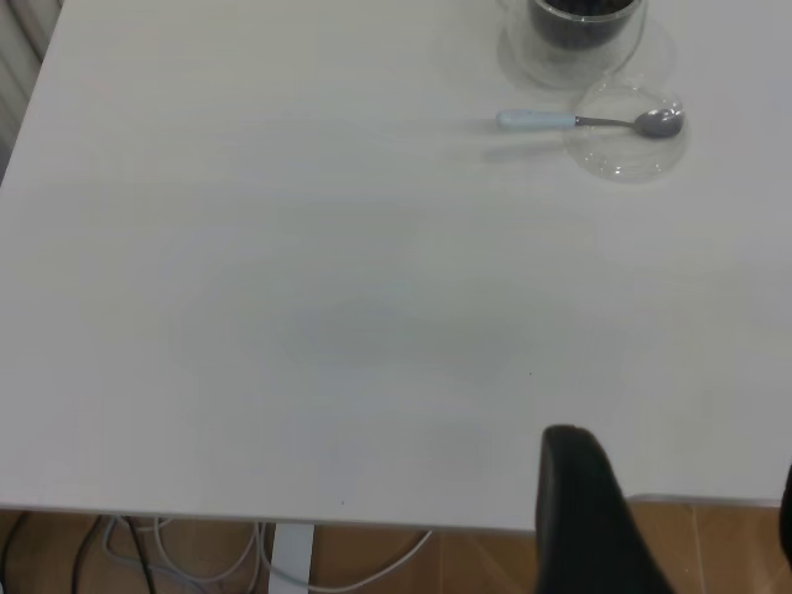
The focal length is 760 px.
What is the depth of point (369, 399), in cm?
48.5
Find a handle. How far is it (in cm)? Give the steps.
Position in the image: (526, 120)
Edge pixels: (496, 120), (576, 120)
Size in the image = 576 − 496 = 80 px
Real size ≈ 5.9 cm
Distance = focal length × real size / size in the image = 760 × 5.9 / 80 = 56.0 cm
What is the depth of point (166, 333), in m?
0.506
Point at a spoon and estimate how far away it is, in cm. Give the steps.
Position in the image: (658, 123)
Edge pixels: (498, 123), (682, 123)
Size in the image = 682 − 498 = 184 px
Real size ≈ 13.5 cm
Distance = focal length × real size / size in the image = 760 × 13.5 / 184 = 55.8 cm
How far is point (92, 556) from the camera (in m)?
1.206
